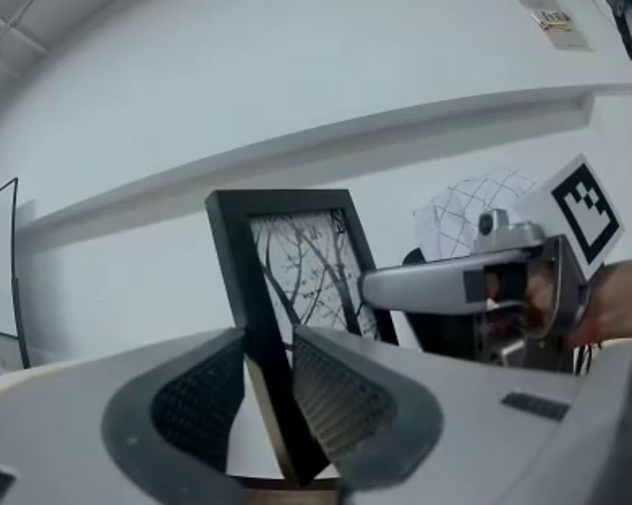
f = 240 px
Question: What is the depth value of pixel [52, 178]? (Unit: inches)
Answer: 30.8 inches

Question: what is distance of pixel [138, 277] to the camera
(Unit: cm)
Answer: 92.4 centimeters

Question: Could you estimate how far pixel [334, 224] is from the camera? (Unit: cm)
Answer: 15.6 centimeters

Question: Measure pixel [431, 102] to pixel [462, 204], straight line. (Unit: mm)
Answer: 387 millimeters

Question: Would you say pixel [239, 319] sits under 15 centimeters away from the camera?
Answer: Yes

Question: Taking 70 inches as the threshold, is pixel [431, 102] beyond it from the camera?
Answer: No

